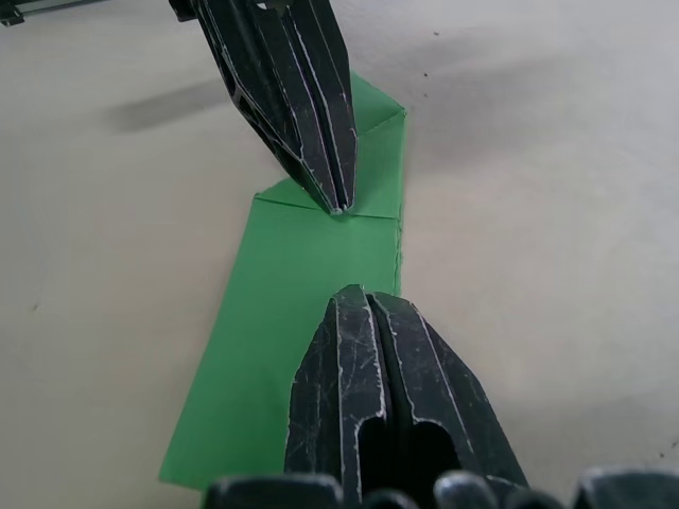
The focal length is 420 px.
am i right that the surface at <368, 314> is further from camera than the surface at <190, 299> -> No
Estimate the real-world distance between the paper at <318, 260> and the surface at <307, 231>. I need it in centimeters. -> 1.0 centimetres
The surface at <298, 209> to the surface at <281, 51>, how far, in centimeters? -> 4.4 centimetres
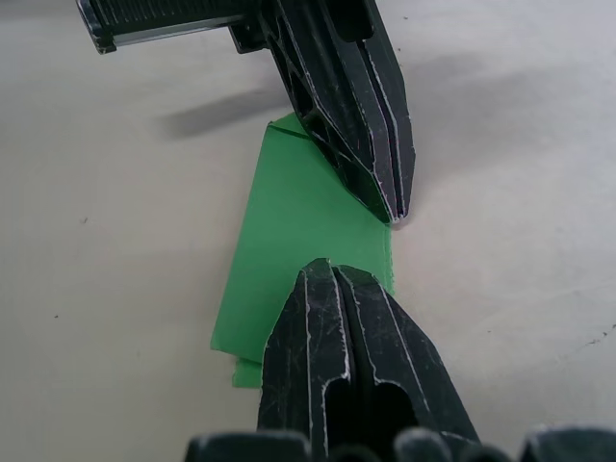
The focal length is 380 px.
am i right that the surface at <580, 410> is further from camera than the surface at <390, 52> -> No
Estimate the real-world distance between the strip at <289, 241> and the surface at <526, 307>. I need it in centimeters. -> 6.8 centimetres
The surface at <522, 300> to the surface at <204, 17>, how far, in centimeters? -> 12.6 centimetres
